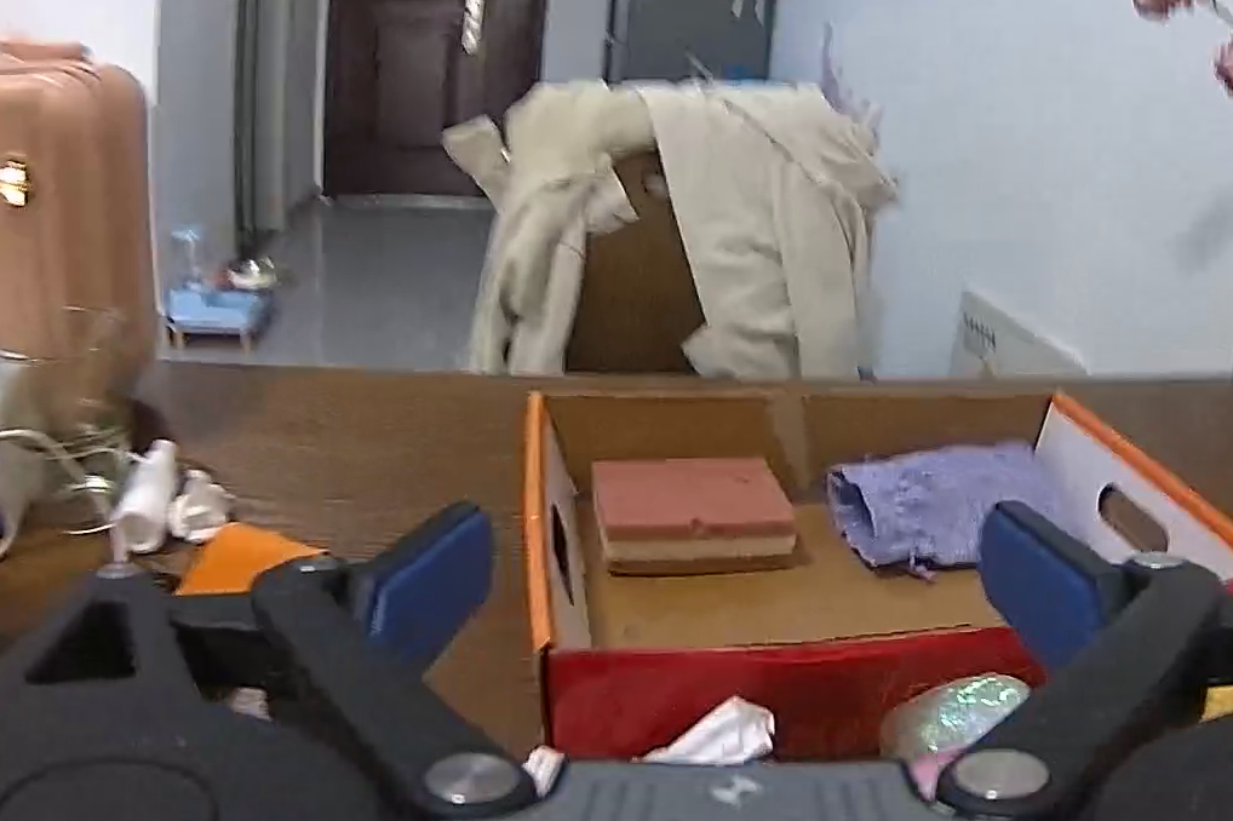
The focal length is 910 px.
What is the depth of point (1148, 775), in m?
0.056
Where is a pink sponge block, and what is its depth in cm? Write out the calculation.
Position in the image: (686, 514)
Edges: (595, 515), (793, 515)
Size in the image = 793 - 595 = 198 px
True size ≈ 10.0 cm
Depth = focal length × true size / size in the image = 910 × 10.0 / 198 = 46.0 cm
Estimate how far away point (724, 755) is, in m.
0.247
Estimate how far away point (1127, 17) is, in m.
1.197
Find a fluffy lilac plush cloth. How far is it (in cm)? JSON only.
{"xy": [915, 509], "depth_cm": 47.3}
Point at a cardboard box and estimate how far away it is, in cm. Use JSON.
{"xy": [659, 672], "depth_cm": 27.8}
